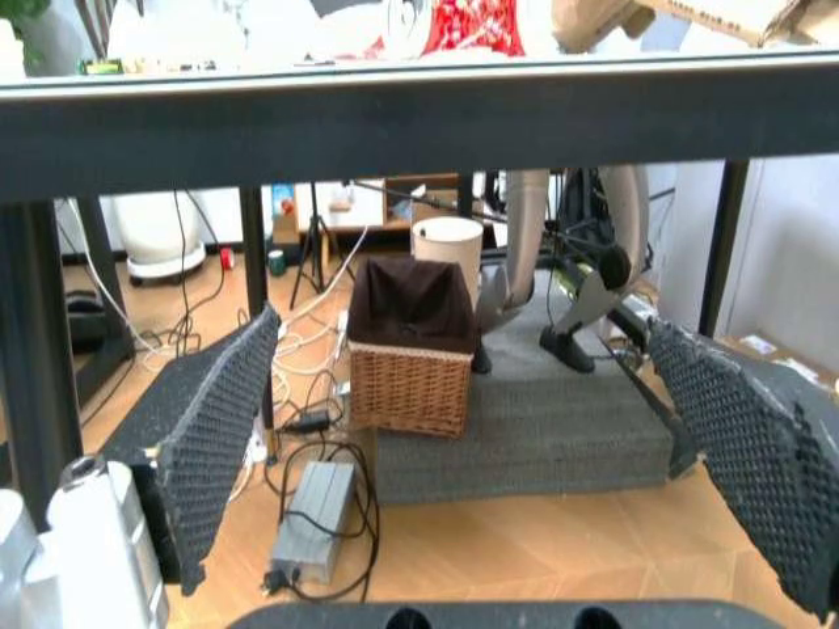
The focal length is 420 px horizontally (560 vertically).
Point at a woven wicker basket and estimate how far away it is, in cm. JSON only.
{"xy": [409, 389], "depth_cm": 105.7}
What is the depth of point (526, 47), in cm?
31.9
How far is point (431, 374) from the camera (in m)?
1.041
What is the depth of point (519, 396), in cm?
122.7
